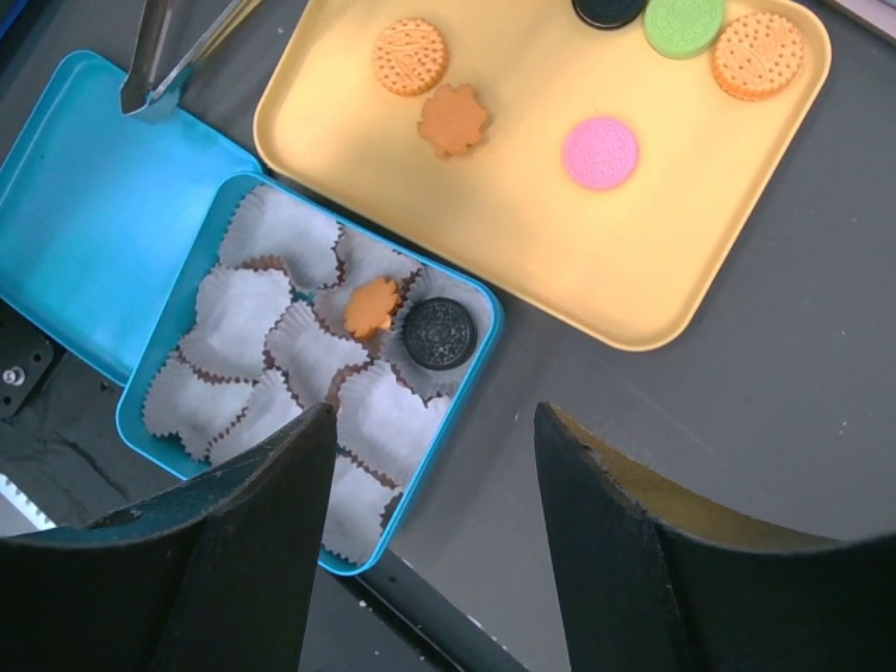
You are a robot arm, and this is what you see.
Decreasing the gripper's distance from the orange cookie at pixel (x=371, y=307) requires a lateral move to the left.
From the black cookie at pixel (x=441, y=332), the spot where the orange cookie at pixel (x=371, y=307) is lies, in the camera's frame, 44 millimeters left, 16 millimeters up and 2 millimeters back.
